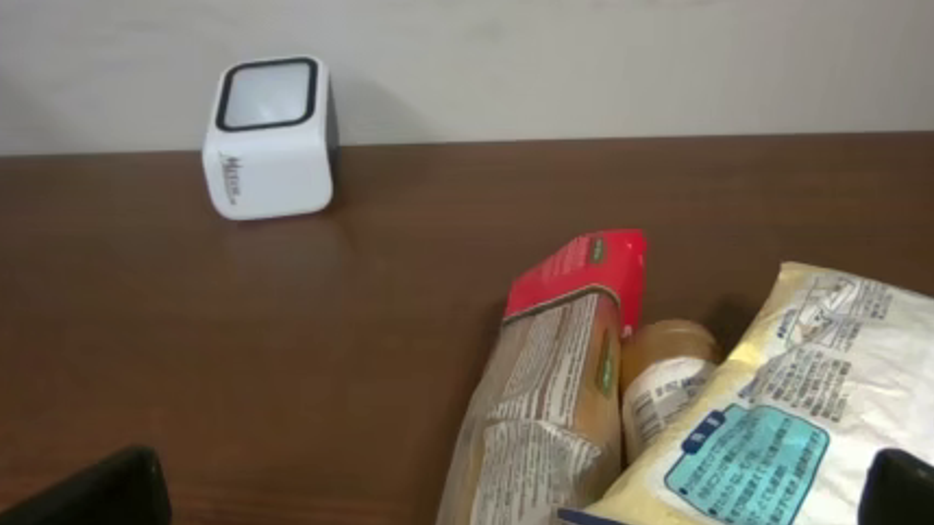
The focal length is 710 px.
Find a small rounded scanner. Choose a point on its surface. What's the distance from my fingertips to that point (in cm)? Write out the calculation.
Where the fingertips would meet: pixel (508, 485), depth ≈ 9.5 cm
Small rounded scanner: pixel (271, 133), depth ≈ 51.5 cm
Forward = object depth - fingertip depth = 51.5 - 9.5 = 42.0 cm
Right of the fingertips ≈ -17.4 cm
Down from the fingertips ≈ -10.2 cm
Distance = √(forward² + right² + down²) = √(42.0² + (-17.4)² + (-10.2)²) = 46.6 cm
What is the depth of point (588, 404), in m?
0.263
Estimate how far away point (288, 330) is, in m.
0.412
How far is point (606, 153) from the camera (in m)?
0.594
